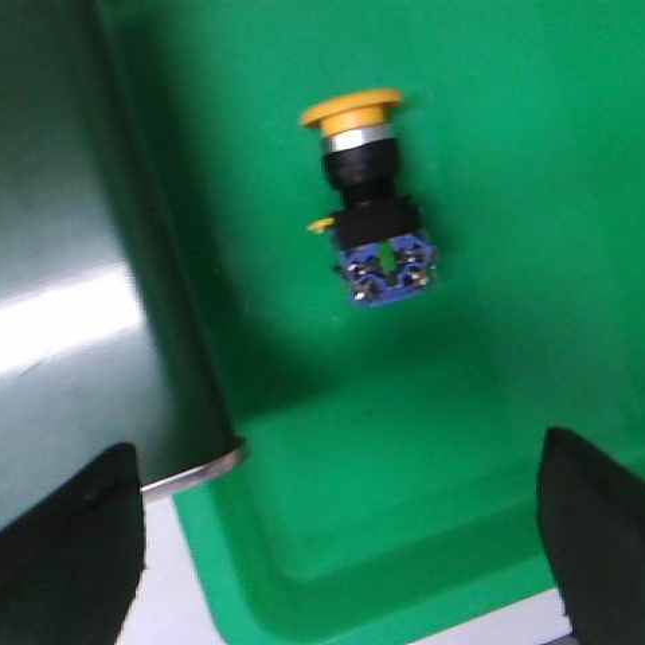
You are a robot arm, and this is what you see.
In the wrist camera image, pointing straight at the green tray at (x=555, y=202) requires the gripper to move up.
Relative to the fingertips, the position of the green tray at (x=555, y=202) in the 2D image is higher.
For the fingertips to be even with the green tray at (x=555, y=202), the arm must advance 17.3 centimeters.
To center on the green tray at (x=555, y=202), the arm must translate right.
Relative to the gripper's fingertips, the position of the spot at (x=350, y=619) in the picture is lower.
